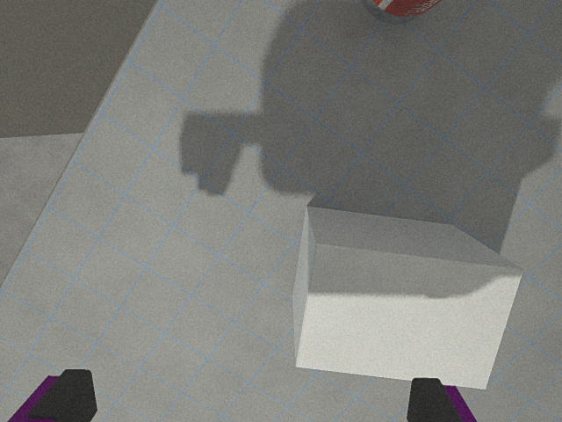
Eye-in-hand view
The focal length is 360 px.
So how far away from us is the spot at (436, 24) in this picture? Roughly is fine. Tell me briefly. Its depth is about 200mm.
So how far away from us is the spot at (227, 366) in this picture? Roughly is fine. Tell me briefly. Its depth is about 256mm.
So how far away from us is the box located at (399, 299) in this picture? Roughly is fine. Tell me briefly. Its depth is about 163mm.
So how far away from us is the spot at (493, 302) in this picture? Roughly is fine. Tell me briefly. Its depth is about 163mm.
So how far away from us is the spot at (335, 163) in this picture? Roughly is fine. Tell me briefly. Its depth is about 220mm.
